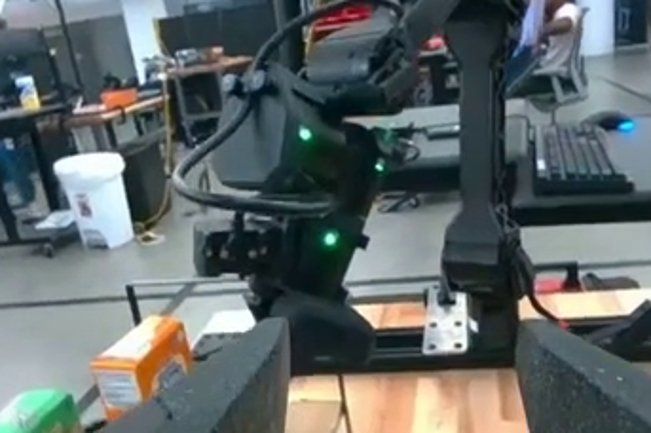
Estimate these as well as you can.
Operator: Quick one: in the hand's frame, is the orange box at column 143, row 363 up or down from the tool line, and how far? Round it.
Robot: Down by 0.21m
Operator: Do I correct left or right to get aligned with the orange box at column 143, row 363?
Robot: Left
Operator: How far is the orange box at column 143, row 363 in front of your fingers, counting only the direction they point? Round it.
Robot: 0.33m
